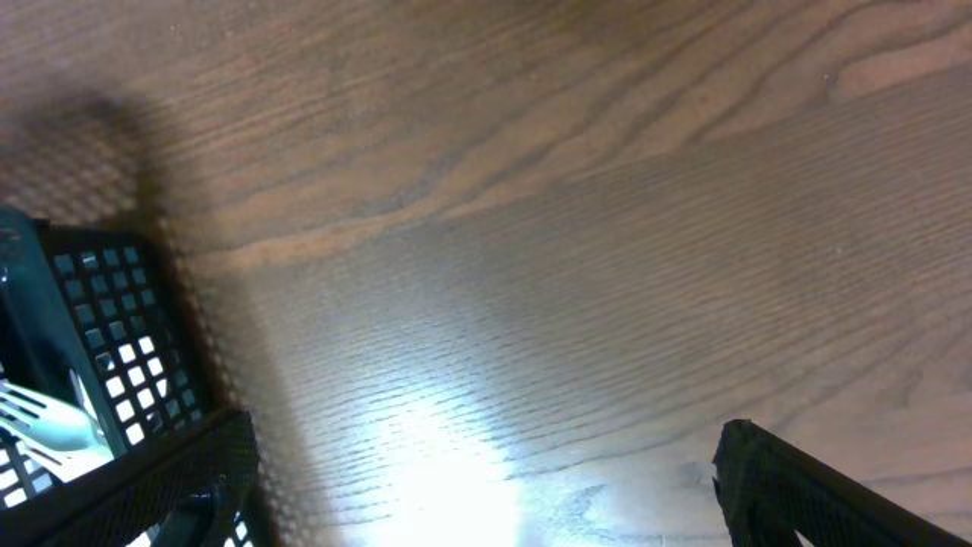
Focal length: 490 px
* **the fork distance along gripper axis:** 14.4 cm
* **the black basket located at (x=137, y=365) distance along gripper axis:** 13.0 cm
* **sideways offset of the black basket from fingertips:** left 17.3 cm
